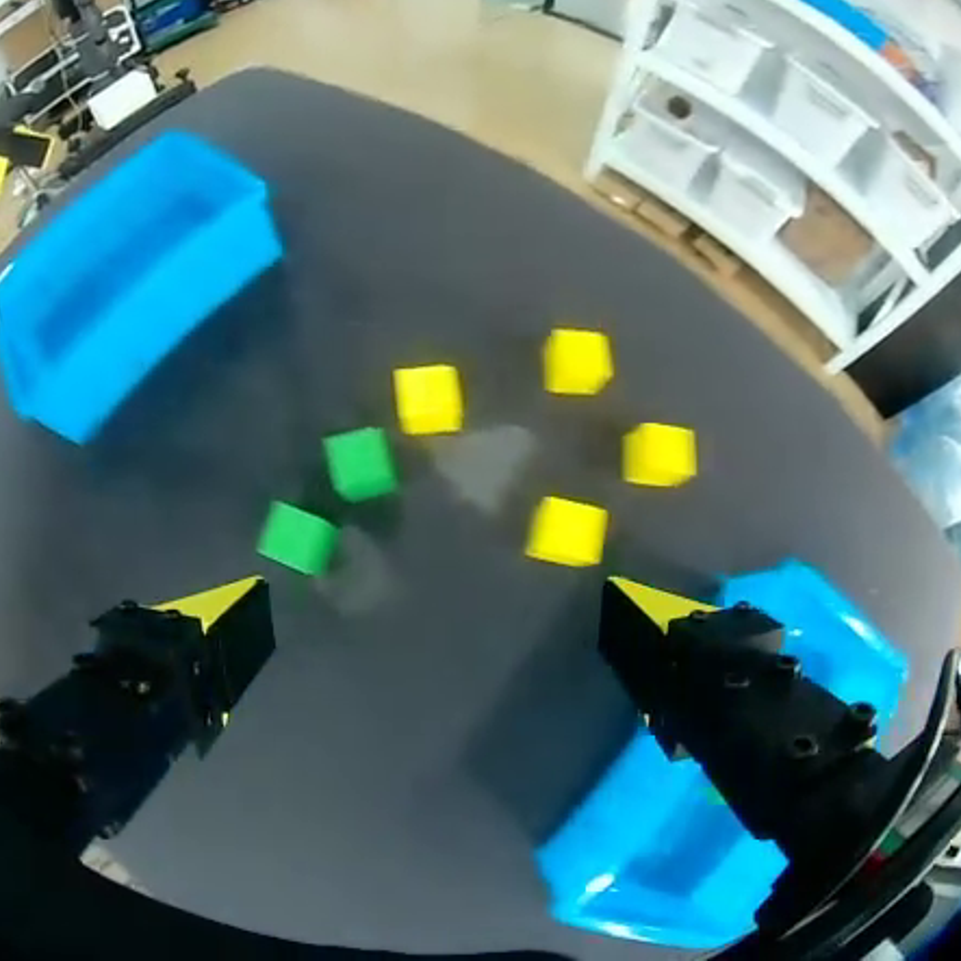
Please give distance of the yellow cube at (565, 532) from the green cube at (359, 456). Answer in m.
Roughly 0.115 metres.
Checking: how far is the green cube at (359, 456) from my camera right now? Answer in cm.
Roughly 23.9 centimetres.
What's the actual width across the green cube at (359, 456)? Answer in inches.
Roughly 1.3 inches.
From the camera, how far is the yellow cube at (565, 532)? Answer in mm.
Roughly 228 millimetres.
